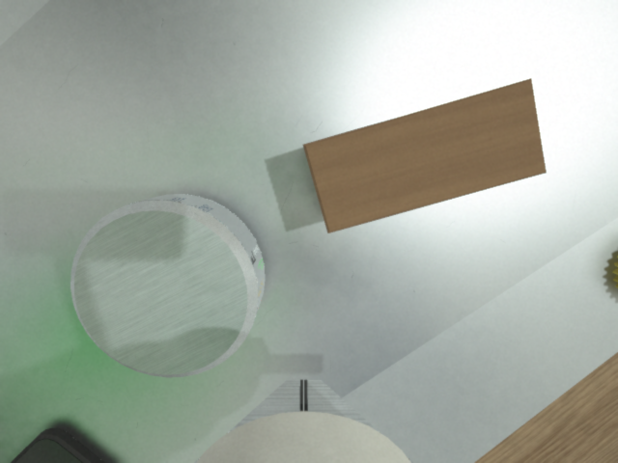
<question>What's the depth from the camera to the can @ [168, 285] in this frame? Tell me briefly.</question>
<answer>About 6.5 inches.</answer>
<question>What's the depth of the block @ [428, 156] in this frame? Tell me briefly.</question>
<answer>About 5.8 inches.</answer>
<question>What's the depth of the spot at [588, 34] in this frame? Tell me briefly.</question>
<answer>About 7.0 inches.</answer>
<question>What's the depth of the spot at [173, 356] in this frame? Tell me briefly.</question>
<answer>About 6.8 inches.</answer>
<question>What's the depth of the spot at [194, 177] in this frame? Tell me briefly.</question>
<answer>About 7.5 inches.</answer>
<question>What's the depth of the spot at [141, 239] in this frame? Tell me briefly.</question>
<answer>About 6.4 inches.</answer>
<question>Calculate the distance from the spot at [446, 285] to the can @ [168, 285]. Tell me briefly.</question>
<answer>Around 5.5 inches, point to point.</answer>
